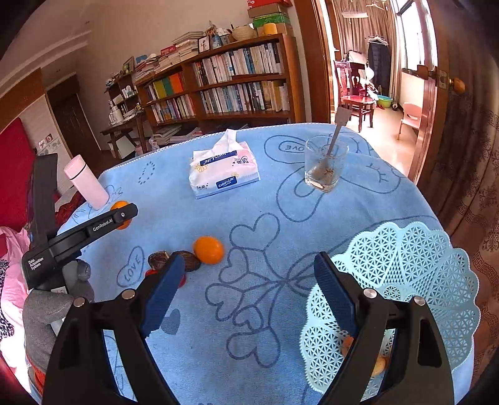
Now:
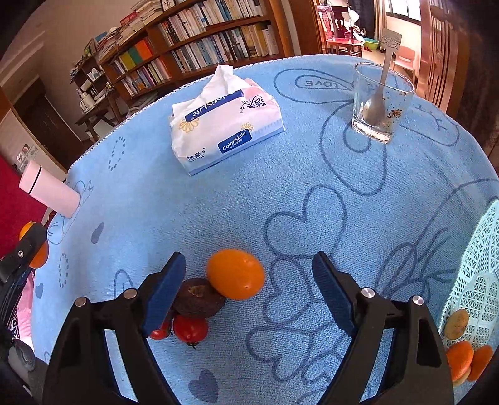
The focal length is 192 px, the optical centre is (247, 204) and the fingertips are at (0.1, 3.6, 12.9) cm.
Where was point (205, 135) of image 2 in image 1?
[210, 175]
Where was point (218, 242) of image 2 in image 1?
[204, 235]
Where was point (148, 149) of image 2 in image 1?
[171, 175]
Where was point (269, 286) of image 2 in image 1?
[226, 261]
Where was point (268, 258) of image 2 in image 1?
[229, 246]
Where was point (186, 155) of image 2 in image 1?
[196, 185]
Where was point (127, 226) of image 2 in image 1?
[146, 222]
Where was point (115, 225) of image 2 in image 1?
[136, 220]
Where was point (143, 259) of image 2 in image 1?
[155, 242]
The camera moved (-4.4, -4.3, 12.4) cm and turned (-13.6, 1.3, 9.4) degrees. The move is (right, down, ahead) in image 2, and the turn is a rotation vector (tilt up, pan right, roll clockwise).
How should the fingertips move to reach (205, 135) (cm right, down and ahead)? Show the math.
Match in image 1: (210, 175)
Lens distortion: too large to triangulate
Depth by eye ≈ 18.7 cm
Right of the camera ≈ -4.3 cm
Down from the camera ≈ -7.1 cm
Offset = (right, down, depth) − fingertips = (-4.3, -7.1, 18.7) − (0.1, 3.6, 12.9) = (-4.4, -10.7, 5.8) cm
Would closing now pinch that exact spot? no
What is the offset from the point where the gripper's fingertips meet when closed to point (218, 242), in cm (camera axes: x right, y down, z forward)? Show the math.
Match in image 1: (204, 235)
Lens distortion: small
With the camera's turn undone = (204, 235) rotated by (13.6, -1.3, -9.4) degrees = (202, 196)
Disparity in y = 196 − 242 = -46 px
Pixels from centre = 196 − 204 = -8 px
Depth = (focal length × move down − pixels from centre × move ahead) ÷ disparity = (192 × (-4.3) − (-8) × 12.4) ÷ (-46) = (-825.6 − (-99.2)) ÷ (-46) = -726.4 ÷ (-46) = 15.8 cm
Right of the camera = (x − centre x) × depth ÷ focal length = (218 − 247) × 15.8 ÷ 192 = -2.4 cm
Down from the camera = (y − centre y) × depth ÷ focal length = (242 − 204) × 15.8 ÷ 192 = 3.1 cm
Offset = (right, down, depth) − fingertips = (-2.4, 3.1, 15.8) − (0.1, 3.6, 12.9) = (-2.5, -0.5, 2.9) cm
Would closing now pinch that exact spot? no
